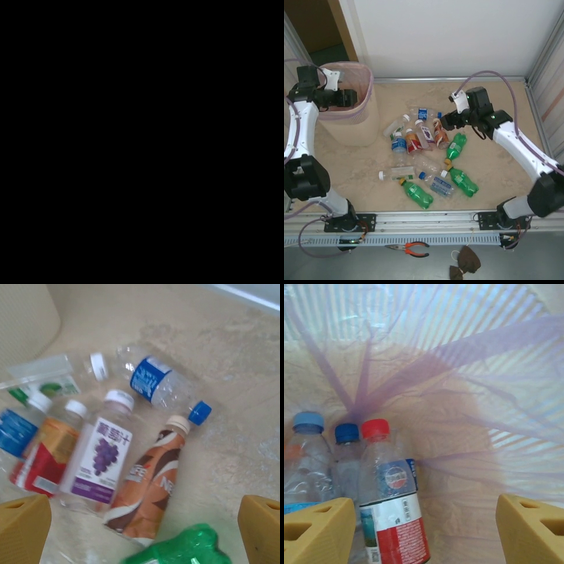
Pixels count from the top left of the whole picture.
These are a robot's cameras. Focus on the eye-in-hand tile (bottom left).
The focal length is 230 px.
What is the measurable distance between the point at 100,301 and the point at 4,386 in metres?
0.256

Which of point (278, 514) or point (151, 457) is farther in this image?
point (151, 457)

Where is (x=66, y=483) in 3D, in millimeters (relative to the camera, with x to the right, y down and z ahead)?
(-84, 68, 263)

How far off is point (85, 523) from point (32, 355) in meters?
0.294

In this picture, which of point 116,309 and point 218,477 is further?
point 116,309

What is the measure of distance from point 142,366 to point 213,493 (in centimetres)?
19.1

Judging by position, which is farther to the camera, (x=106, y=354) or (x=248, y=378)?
(x=106, y=354)

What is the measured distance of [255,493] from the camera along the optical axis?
28.9 cm

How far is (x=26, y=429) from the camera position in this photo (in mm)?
298

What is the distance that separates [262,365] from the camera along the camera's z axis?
0.360m

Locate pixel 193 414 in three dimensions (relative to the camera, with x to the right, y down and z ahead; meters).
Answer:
(0.070, -0.012, 0.302)

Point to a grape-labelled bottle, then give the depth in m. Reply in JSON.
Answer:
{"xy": [102, 453], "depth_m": 0.277}

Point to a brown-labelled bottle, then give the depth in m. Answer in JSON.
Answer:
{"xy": [150, 482], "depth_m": 0.252}

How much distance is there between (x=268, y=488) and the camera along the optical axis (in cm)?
29.0

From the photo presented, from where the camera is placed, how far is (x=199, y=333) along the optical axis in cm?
39.6

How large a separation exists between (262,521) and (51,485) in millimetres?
246

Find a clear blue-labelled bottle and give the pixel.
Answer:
(159, 385)

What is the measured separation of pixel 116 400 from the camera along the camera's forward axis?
0.302 metres

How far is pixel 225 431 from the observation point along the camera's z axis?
0.324 meters

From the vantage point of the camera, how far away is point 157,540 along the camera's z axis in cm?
28.0
